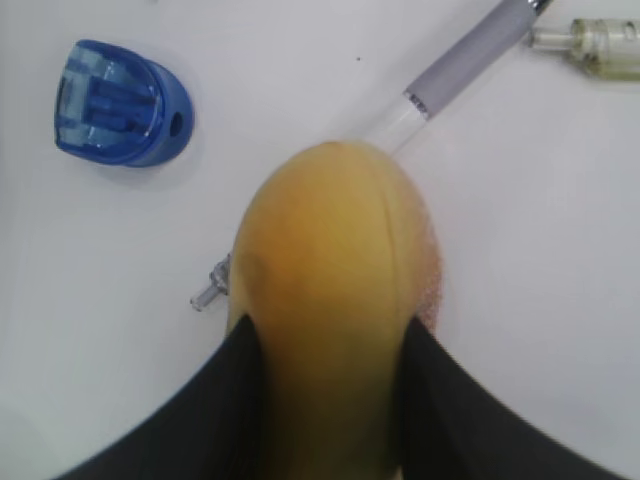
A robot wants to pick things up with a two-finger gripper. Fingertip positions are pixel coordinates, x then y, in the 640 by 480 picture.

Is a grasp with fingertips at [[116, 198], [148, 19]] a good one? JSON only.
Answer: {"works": true}

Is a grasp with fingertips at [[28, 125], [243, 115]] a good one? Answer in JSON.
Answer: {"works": true}

